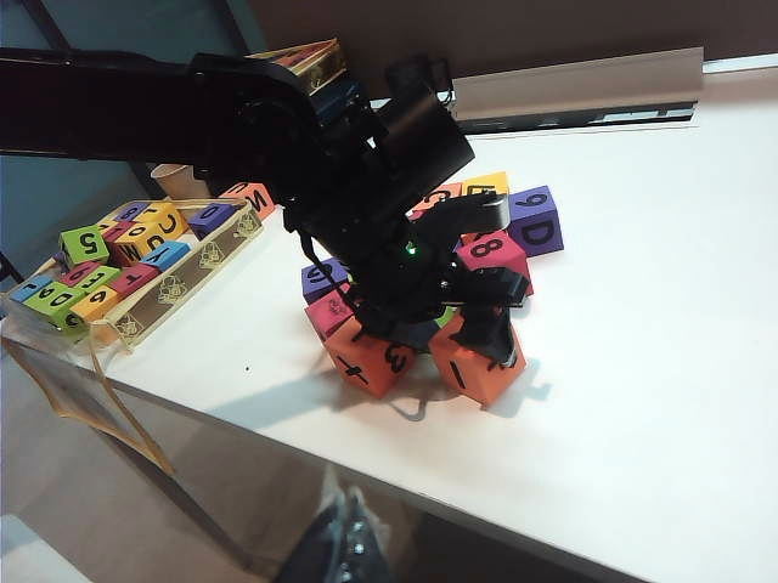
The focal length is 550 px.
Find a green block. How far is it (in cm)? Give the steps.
Location: (82, 243)
Edges: (79, 229), (86, 260)
Size in pixels = sqrt((86 - 79)**2 + (260 - 229)**2) = 32 px
Real size ~ 4.9 cm
Depth = focal length * real size / size in pixels = 550 * 4.9 / 32 = 84.2 cm
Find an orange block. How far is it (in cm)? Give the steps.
Location: (371, 363)
Edges: (330, 337), (399, 376)
Size in pixels = sqrt((399 - 330)**2 + (376 - 337)**2) = 79 px
Real size ~ 7.0 cm
Depth = focal length * real size / size in pixels = 550 * 7.0 / 79 = 48.7 cm
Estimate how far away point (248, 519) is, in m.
1.316
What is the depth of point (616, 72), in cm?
77.2
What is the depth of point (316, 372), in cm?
53.8
